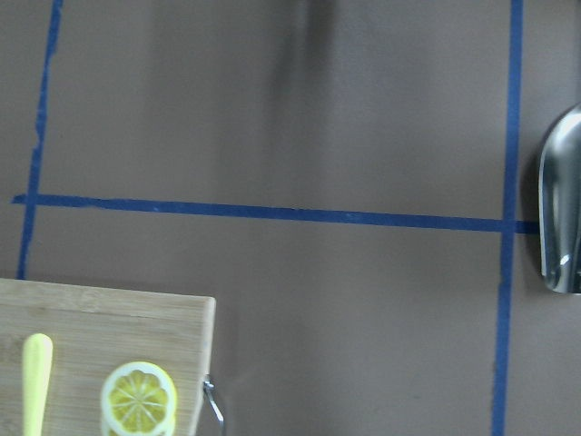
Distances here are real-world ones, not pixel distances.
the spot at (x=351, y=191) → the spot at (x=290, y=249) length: 7.0 cm.
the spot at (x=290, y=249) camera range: 34.8 cm.
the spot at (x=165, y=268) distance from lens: 35.4 cm.
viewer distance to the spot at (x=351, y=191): 34.7 cm.
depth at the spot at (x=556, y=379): 32.4 cm.
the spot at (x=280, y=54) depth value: 36.0 cm.
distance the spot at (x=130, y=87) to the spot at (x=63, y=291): 18.2 cm.
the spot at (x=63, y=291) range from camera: 34.3 cm.
